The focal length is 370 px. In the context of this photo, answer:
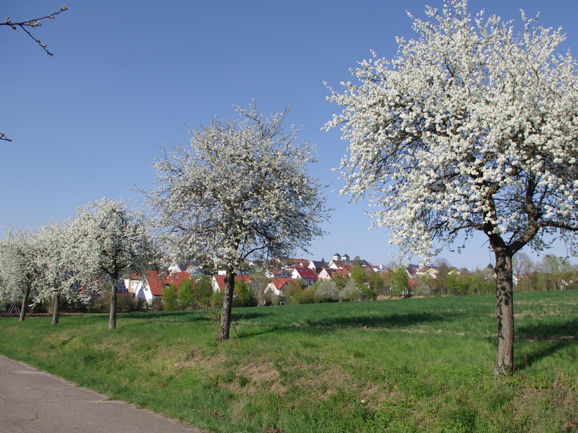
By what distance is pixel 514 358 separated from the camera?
9.23 metres

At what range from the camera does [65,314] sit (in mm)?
52371

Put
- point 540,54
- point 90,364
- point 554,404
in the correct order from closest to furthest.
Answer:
1. point 554,404
2. point 540,54
3. point 90,364

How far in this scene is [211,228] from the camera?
1614 cm

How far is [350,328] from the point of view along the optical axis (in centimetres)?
1805

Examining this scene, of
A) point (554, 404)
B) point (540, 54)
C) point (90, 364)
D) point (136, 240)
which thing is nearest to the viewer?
point (554, 404)

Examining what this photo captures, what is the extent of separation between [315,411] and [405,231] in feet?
15.2

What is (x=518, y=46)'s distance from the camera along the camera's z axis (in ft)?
29.9

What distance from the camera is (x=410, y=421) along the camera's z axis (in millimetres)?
7354

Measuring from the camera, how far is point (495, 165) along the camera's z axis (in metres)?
8.49

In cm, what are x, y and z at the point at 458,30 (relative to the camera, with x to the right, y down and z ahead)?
(442, -484, 956)

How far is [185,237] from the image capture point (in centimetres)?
1588

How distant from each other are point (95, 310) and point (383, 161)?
6847 centimetres

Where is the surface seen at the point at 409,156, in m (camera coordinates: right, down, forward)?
(3.45, -1.70, 10.52)

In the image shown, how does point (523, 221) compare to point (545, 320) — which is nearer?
point (523, 221)

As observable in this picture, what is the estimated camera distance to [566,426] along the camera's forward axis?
6504 millimetres

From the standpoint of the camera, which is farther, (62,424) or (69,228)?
(69,228)

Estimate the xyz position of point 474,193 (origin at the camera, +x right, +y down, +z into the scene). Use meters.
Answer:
(4.27, -0.53, 8.41)

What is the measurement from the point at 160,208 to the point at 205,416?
10080mm

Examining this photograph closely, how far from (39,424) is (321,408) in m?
5.98

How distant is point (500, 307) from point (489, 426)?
3.00 meters

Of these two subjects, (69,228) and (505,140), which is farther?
(69,228)

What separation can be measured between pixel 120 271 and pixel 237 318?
8.04 m
